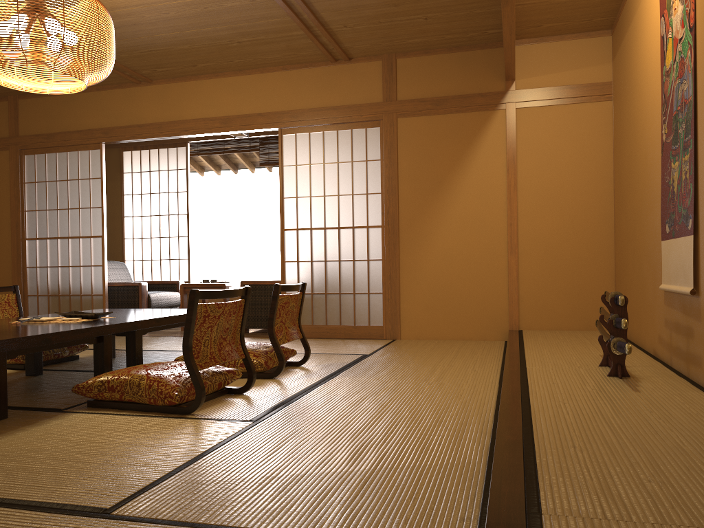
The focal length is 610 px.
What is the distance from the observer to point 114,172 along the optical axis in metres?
8.02

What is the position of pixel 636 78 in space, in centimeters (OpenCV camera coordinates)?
(183, -127, 392)

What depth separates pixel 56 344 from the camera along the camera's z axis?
2954mm

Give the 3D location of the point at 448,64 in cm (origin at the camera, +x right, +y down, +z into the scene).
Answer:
(82, -180, 520)

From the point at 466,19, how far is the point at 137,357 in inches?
133

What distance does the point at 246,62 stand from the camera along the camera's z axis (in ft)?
18.0

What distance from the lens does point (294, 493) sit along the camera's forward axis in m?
1.69

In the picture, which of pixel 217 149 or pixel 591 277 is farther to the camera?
pixel 217 149

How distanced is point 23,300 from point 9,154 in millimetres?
1535

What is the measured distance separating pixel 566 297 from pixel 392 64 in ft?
8.13

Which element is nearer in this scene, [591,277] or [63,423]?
[63,423]

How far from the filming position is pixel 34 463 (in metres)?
1.99

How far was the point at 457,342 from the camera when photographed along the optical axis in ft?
16.7

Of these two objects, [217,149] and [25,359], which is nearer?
[25,359]

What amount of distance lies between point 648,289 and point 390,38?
2.82m

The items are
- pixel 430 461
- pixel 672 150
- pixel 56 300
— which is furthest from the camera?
pixel 56 300

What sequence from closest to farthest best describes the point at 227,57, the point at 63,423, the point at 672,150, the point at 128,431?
the point at 128,431 < the point at 63,423 < the point at 672,150 < the point at 227,57

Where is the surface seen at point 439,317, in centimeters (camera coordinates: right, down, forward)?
(76, 36, 525)

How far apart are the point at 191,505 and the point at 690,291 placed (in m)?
2.23

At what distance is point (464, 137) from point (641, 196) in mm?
1746

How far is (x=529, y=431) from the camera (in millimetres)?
1938

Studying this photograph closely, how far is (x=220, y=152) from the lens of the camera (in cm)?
769

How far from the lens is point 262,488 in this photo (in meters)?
1.74
